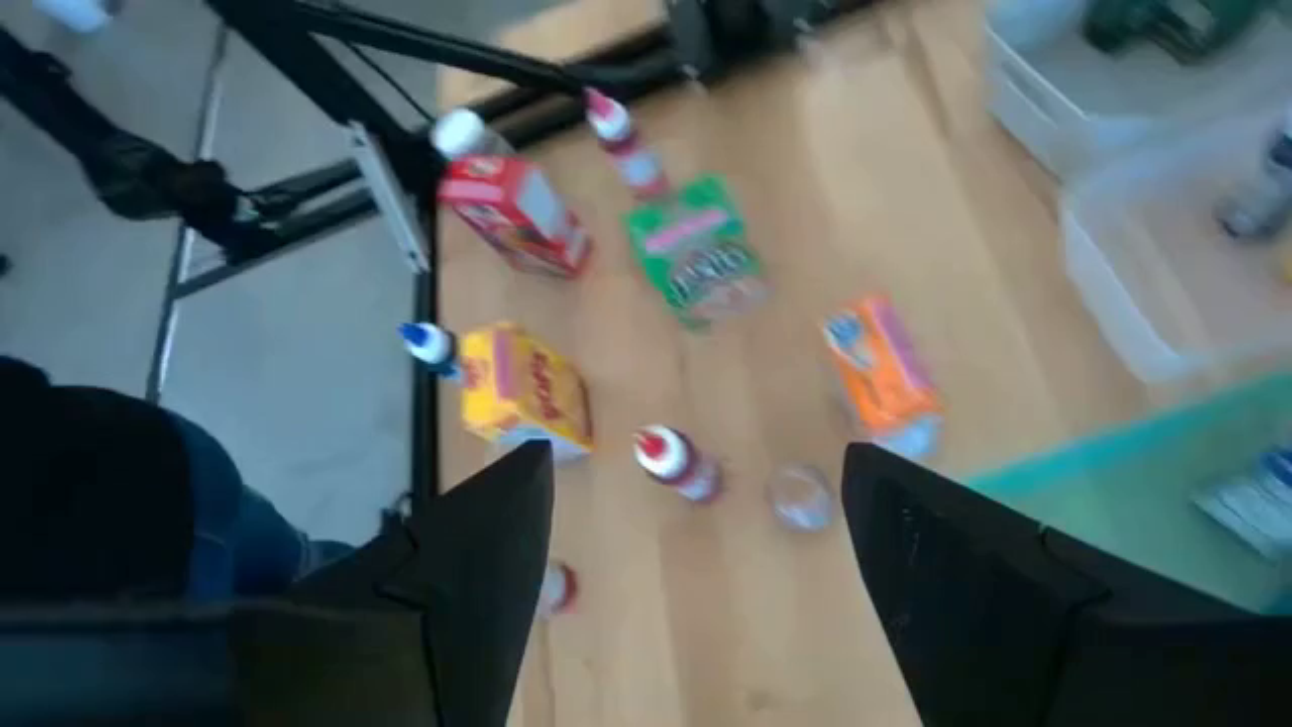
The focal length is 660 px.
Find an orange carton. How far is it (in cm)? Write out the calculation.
Pixel: (891, 394)
Edges: (847, 399), (919, 363)
Span in the image = √((919 - 847)² + (399 - 363)²) = 80 px
Real span ≈ 4.1 cm
Depth = focal length · real span / span in the image = 660 · 4.1 / 80 = 33.8 cm
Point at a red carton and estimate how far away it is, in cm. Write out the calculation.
Pixel: (495, 190)
Edges: (461, 159), (580, 267)
Span in the image = √((580 - 461)² + (267 - 159)²) = 161 px
Real span ≈ 13.3 cm
Depth = focal length · real span / span in the image = 660 · 13.3 / 161 = 54.5 cm
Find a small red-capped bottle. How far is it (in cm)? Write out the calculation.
Pixel: (675, 463)
Edges: (660, 484), (692, 444)
Span in the image = √((692 - 660)² + (484 - 444)²) = 51 px
Real span ≈ 3.1 cm
Depth = focal length · real span / span in the image = 660 · 3.1 / 51 = 40.1 cm
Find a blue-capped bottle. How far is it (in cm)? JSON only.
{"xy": [428, 342], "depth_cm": 50.3}
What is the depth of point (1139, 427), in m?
0.381
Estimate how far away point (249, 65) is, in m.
2.679
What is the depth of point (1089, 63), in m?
0.491
